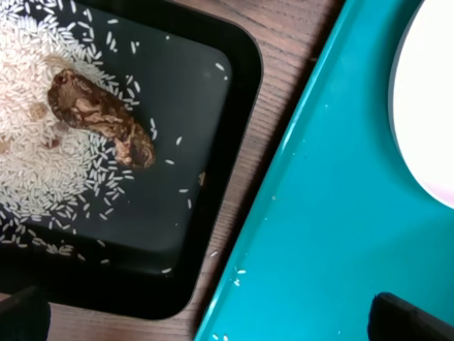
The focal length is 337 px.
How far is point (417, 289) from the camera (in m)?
0.279
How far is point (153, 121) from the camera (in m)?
0.218
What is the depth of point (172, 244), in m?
0.246
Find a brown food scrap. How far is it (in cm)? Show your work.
Location: (102, 114)
Edge pixels: (51, 82), (154, 155)
Apparent size = √((154 - 51)² + (155 - 82)²) = 126 px
Physical size ≈ 7.0 cm
Distance = focal length × physical size / apparent size = 337 × 7.0 / 126 = 18.7 cm
